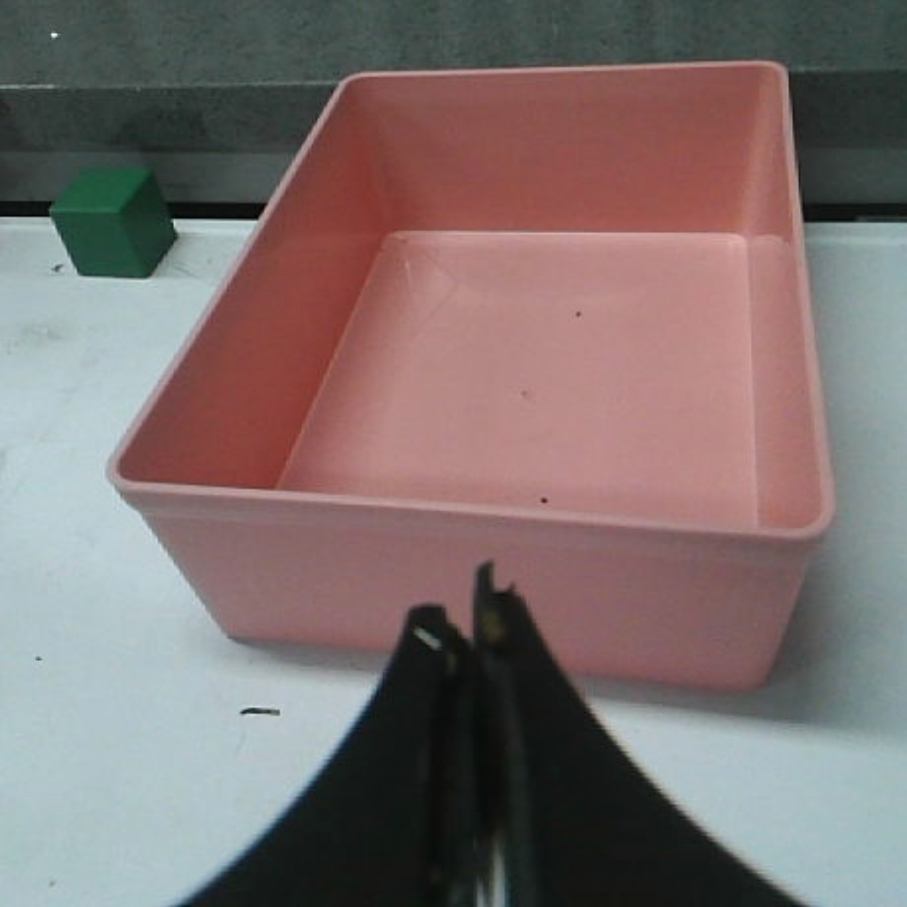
Question: Which direction, right or left, would you tug the green cube near x=113, y=221 to get it nearer the middle of the image?
Answer: Right

Question: Which side border of the image, right or left, has less space between it and the green cube near x=113, y=221?
Answer: Left

